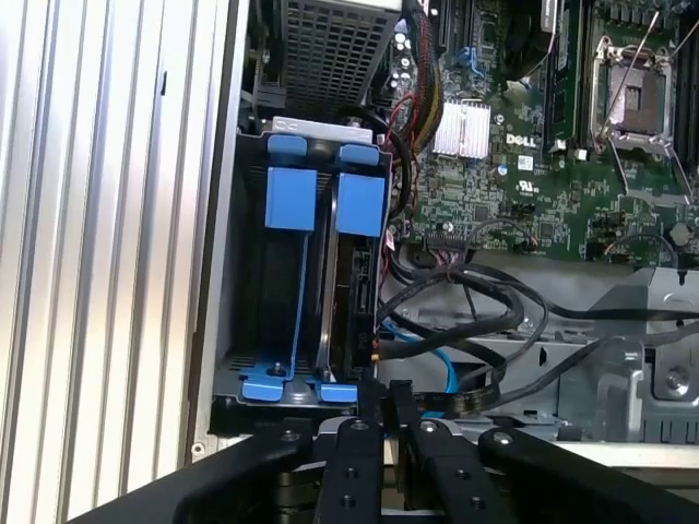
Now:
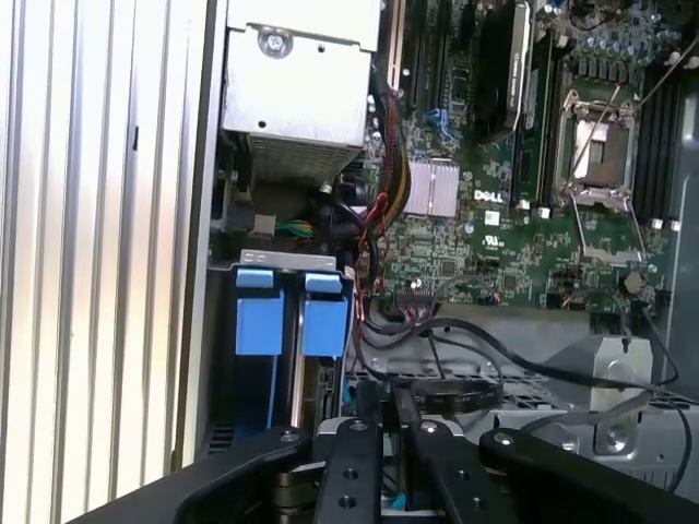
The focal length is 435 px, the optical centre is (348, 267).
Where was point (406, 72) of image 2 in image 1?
[435, 12]
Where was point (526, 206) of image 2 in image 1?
[562, 146]
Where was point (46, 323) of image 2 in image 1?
[68, 260]
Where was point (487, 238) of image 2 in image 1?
[521, 183]
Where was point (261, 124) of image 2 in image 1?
out of view
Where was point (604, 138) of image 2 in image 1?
[640, 84]
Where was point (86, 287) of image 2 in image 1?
[110, 225]
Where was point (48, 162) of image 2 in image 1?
[78, 99]
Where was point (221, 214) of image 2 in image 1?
[251, 91]
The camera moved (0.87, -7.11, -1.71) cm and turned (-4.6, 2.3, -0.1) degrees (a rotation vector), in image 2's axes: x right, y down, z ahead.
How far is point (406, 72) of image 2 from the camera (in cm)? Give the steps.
Same point in image 1: (435, 12)
Lens distortion: small
Without the rotation = (435, 12) rotated by (4.6, -2.3, 0.1) degrees = (422, -35)
Disparity in y = -35 - 72 = -107 px
Pixels from centre = -35 - 267 = -302 px
Depth = (focal length · move down - pixels from centre · move ahead) / disparity = (435 · (-7.11) - (-302) · (-1.71)) / (-107) = (-3092.85 - 516.42) / (-107) = -3609.27 / (-107) = 33.7 cm
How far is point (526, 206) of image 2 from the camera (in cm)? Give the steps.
Same point in image 1: (562, 146)
Lens distortion: small
Without the rotation = (562, 146) rotated by (4.6, -2.3, 0.1) degrees = (546, 110)
Disparity in y = 110 - 206 = -96 px
Pixels from centre = 110 - 267 = -157 px
Depth = (focal length · move down - pixels from centre · move ahead) / disparity = (435 · (-7.11) - (-157) · (-1.71)) / (-96) = (-3092.85 - 268.47) / (-96) = -3361.32 / (-96) = 35.0 cm
